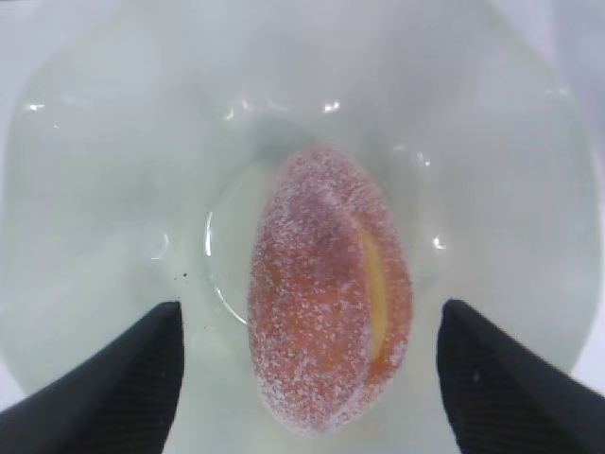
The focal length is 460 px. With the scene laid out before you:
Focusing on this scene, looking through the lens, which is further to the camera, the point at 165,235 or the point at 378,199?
the point at 165,235

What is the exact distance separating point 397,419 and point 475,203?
115mm

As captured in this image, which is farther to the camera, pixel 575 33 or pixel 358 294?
pixel 575 33

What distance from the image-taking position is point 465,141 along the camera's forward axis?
0.678ft

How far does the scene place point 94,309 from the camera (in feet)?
0.603

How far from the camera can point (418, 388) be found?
0.237m

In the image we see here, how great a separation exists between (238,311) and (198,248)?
0.036 meters

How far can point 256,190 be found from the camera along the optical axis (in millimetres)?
219

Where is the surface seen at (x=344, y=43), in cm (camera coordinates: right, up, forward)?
(1.7, 7.0, 19.3)

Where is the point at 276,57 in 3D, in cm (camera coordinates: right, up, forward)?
(-1.1, 6.4, 19.4)

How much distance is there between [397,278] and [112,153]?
0.118m

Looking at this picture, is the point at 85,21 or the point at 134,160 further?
the point at 85,21

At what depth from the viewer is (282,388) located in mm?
173

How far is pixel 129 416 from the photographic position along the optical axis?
0.286 feet

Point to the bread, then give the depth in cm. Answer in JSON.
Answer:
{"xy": [326, 283], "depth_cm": 16.3}

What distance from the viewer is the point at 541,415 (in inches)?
2.83

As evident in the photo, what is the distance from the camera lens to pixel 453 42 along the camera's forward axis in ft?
0.605

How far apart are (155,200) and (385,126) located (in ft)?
0.365
